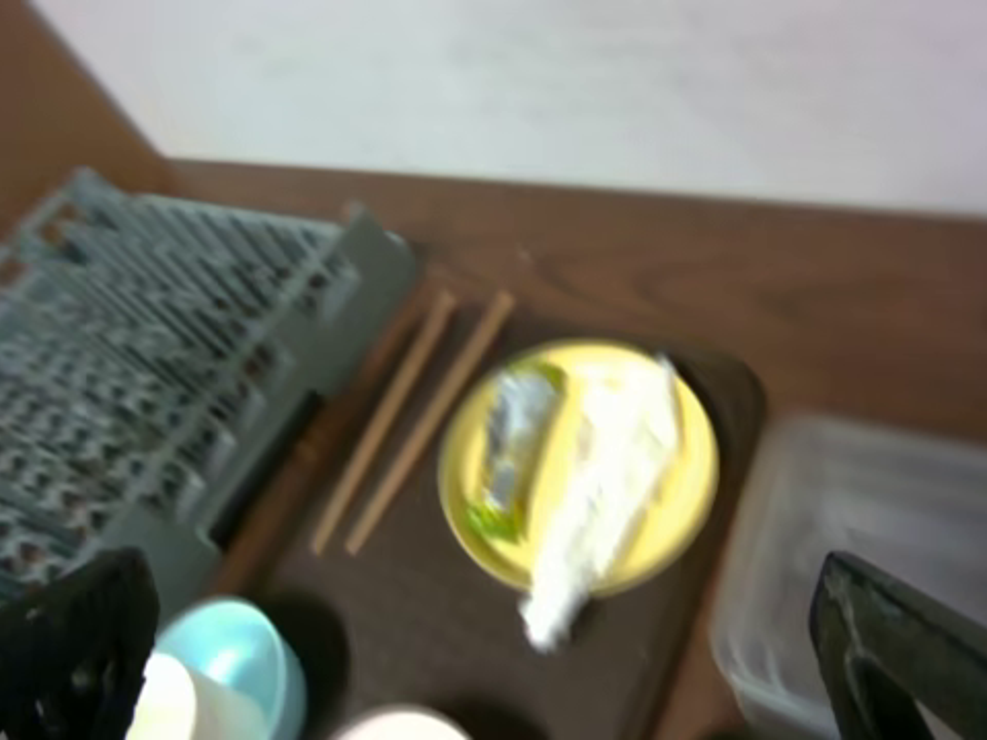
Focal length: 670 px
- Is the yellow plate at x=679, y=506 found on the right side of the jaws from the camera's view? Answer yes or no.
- yes
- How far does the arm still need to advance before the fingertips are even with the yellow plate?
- roughly 27.1 cm
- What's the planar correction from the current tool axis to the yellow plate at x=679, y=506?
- right by 12.5 cm, then down by 18.1 cm
